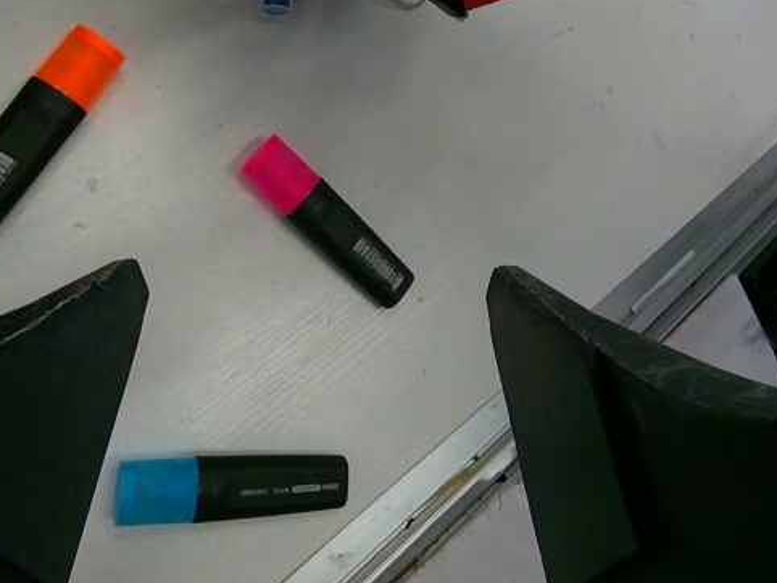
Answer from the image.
(1) Seen from the camera, does reaching the orange highlighter at (60, 95) from its right put the hand between the pink highlighter at (281, 177) and the orange highlighter at (60, 95)? Return JSON.
Solution: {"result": "yes"}
(2) Suppose the frame were flipped horizontally; would the pink highlighter at (281, 177) then be rightward of the orange highlighter at (60, 95)? Return JSON.
Solution: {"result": "no"}
